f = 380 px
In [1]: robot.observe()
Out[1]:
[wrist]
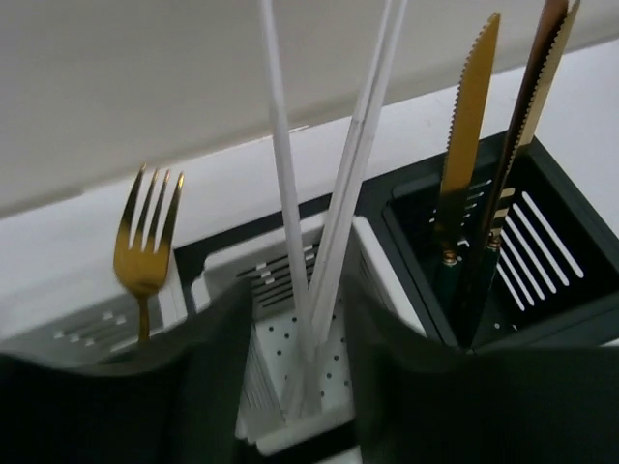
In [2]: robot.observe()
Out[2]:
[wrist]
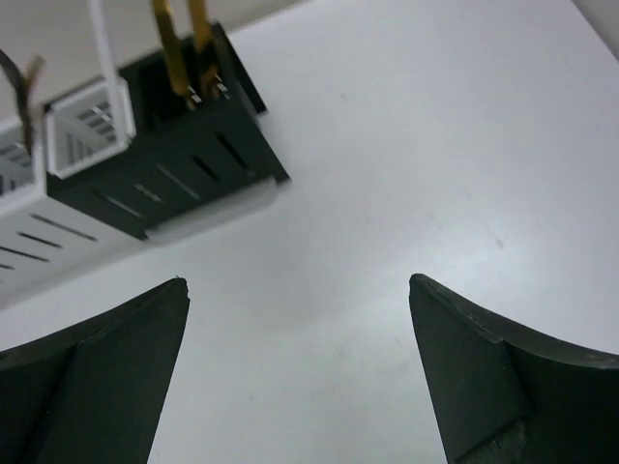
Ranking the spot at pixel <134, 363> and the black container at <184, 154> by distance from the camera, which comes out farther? The black container at <184, 154>.
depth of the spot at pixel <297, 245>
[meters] 0.391 m.
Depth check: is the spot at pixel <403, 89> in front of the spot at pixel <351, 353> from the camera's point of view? No.
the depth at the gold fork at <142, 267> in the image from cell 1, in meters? 0.162 m.
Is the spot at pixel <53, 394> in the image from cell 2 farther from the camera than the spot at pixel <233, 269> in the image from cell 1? No.
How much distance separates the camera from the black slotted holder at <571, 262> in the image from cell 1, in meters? 0.178 m.
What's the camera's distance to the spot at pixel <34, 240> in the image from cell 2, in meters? 0.373 m.
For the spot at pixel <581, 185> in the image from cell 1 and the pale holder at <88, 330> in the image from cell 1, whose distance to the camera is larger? The spot at pixel <581, 185> in the image from cell 1.
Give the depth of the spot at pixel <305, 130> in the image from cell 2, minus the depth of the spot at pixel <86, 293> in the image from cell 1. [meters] 0.265 m.
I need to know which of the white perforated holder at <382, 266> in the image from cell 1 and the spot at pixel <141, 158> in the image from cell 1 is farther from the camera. The spot at pixel <141, 158> in the image from cell 1.
